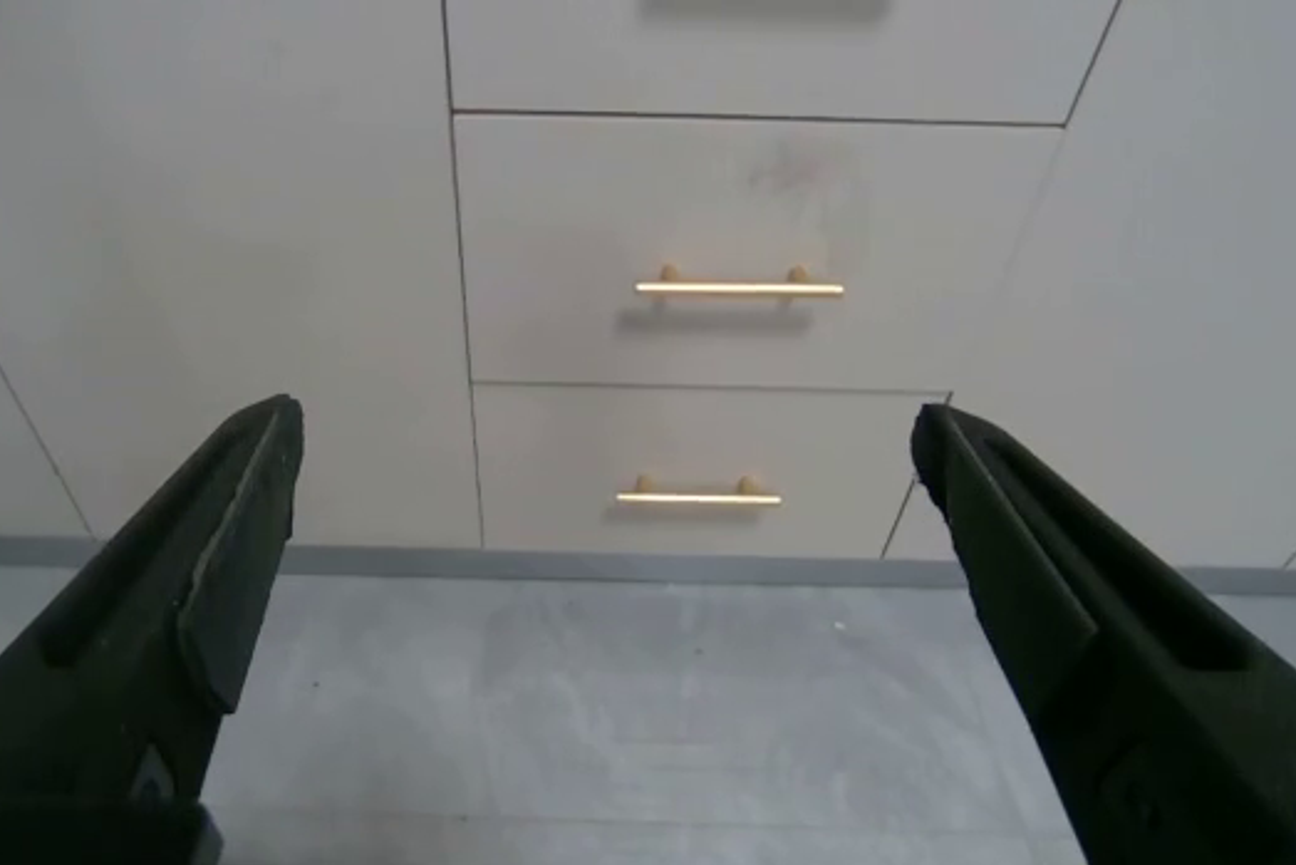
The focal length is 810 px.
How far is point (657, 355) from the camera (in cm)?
68.4
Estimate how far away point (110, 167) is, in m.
0.577
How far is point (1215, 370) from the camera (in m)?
0.695
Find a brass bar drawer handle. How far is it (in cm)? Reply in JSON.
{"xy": [752, 496], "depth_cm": 80.1}
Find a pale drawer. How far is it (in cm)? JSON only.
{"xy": [890, 60], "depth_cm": 52.1}
